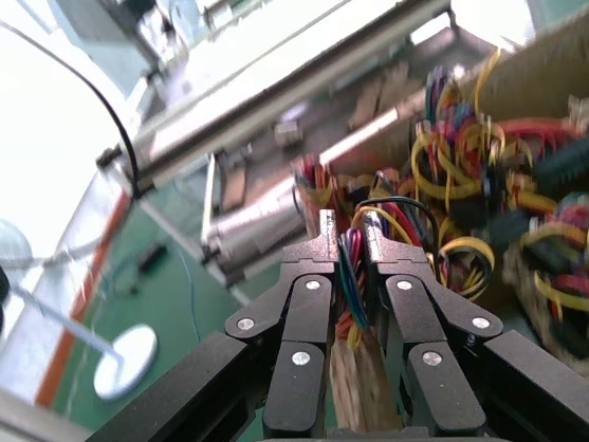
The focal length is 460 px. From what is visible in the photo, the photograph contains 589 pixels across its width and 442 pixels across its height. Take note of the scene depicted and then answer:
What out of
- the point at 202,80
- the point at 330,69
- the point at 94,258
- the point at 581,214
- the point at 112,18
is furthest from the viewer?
the point at 94,258

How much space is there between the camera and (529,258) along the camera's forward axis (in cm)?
23.2

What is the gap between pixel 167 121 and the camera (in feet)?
3.547

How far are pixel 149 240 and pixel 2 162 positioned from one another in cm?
85.0

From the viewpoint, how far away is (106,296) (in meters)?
2.613

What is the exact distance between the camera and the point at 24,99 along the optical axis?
9.141 ft

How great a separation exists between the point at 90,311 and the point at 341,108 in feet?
6.025

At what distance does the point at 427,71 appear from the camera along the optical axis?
1530mm

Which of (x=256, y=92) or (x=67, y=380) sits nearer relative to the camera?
(x=256, y=92)

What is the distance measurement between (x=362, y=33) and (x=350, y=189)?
0.808 m

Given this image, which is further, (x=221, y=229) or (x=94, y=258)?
(x=94, y=258)

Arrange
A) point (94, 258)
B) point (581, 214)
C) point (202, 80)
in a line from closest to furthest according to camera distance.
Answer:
point (581, 214)
point (202, 80)
point (94, 258)

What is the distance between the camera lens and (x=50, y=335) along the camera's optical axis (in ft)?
7.861

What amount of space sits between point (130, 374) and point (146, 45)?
145.3 centimetres

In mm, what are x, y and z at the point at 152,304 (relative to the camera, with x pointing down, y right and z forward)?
(409, -695, 2303)

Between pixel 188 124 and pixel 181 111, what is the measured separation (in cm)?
10.3

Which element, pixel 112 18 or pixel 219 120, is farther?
pixel 112 18

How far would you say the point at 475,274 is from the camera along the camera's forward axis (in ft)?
0.856

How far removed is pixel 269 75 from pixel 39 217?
1.975 meters

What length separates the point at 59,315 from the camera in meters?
1.784

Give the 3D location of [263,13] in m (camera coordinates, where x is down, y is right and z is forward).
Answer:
(-0.633, -0.092, 1.407)

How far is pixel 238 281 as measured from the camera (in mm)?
1341

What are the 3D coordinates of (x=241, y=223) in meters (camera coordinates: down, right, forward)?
(0.008, -0.154, 1.369)
